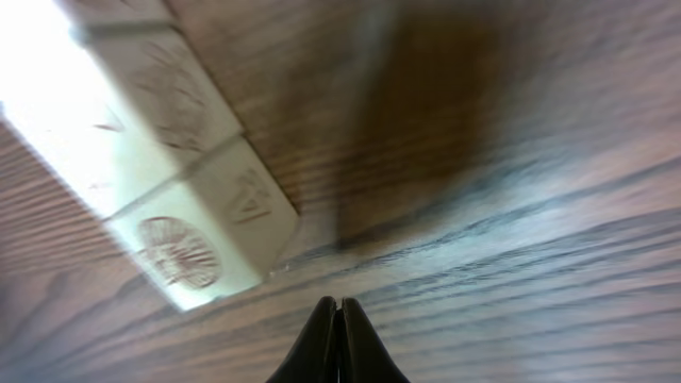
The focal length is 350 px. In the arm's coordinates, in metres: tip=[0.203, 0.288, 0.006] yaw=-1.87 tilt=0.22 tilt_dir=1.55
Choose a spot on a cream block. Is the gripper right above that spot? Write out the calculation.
Cream block: pixel (204, 234)
Going straight down, the gripper lands at: (349, 271)
Error right in the picture ≈ -0.027 m
Error up in the picture ≈ 0.031 m
Picture right, in the arm's axes = (cos(yaw), sin(yaw)) = (cos(-1.87), sin(-1.87)) = (-0.295, -0.956)
Picture up, in the arm's axes = (-sin(yaw), cos(yaw)) = (0.956, -0.295)
Move = error right * picture right + error up * picture up = -0.027 * (-0.295, -0.956) + 0.031 * (0.956, -0.295) = (0.038, 0.017) m
Goal = tip + move = (0.203, 0.288) + (0.038, 0.017) = (0.241, 0.305) m
Length of the move = sqrt(0.038^2 + 0.017^2) = 0.042 m
Lined up (within 0.02 m)? 0.042 >= 0.02, so no
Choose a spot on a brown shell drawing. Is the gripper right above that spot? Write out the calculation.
Brown shell drawing: pixel (178, 251)
Going straight down, the gripper lands at: (349, 271)
Error right in the picture ≈ -0.034 m
Error up in the picture ≈ 0.026 m
Picture right, in the arm's axes = (cos(yaw), sin(yaw)) = (cos(-1.87), sin(-1.87)) = (-0.295, -0.956)
Picture up, in the arm's axes = (-sin(yaw), cos(yaw)) = (0.956, -0.295)
Move = error right * picture right + error up * picture up = -0.034 * (-0.295, -0.956) + 0.026 * (0.956, -0.295) = (0.035, 0.025) m
Goal = tip + move = (0.203, 0.288) + (0.035, 0.025) = (0.238, 0.313) m
Length of the move = sqrt(0.035^2 + 0.025^2) = 0.043 m
Lined up (within 0.02 m)? 0.043 >= 0.02, so no
